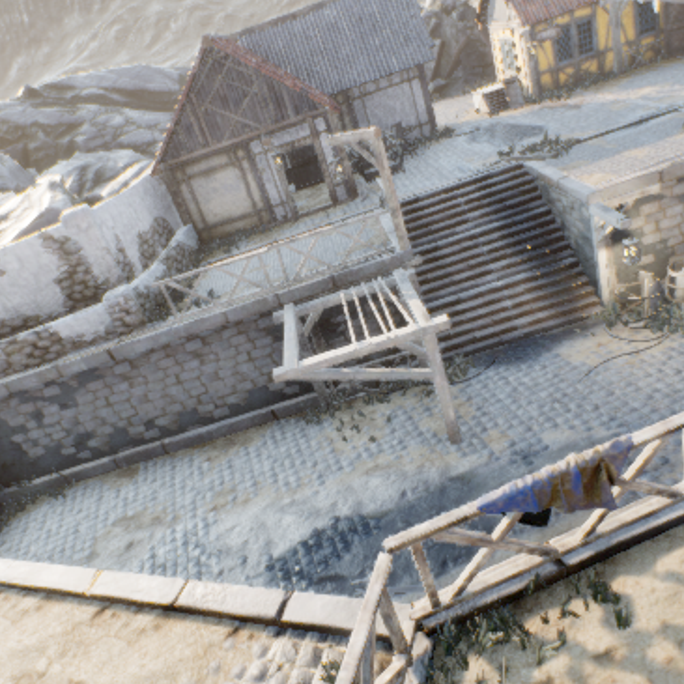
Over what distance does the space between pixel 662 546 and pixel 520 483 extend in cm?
172

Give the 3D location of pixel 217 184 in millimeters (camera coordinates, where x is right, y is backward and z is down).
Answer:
(-4094, -19503, -5186)

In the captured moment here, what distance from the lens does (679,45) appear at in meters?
23.9

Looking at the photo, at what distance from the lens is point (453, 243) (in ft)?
57.3

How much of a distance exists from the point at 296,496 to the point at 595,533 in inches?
320

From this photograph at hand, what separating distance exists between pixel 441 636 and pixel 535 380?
31.4ft

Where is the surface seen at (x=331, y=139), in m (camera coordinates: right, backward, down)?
(-0.26, -14.23, -4.84)

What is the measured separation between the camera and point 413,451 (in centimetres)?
1336

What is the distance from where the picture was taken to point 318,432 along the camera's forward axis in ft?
49.3

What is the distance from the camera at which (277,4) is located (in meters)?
77.2

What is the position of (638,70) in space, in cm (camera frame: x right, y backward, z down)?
(1184, -2419, -1090)

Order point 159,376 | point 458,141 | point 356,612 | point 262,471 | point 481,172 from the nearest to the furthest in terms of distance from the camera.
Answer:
point 356,612 → point 262,471 → point 159,376 → point 481,172 → point 458,141

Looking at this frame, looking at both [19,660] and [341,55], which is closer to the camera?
[19,660]

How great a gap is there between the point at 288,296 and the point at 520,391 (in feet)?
19.8

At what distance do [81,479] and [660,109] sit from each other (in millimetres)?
20332

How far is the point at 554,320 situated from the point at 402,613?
1164 cm

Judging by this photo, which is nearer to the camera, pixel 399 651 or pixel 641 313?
pixel 399 651

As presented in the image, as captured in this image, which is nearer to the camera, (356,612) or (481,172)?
(356,612)

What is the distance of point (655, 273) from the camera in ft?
50.8

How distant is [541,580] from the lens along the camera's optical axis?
589cm

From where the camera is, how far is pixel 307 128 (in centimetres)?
1902

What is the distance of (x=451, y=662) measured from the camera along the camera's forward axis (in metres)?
5.57

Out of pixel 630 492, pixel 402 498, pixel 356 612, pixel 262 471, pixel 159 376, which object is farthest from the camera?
pixel 159 376
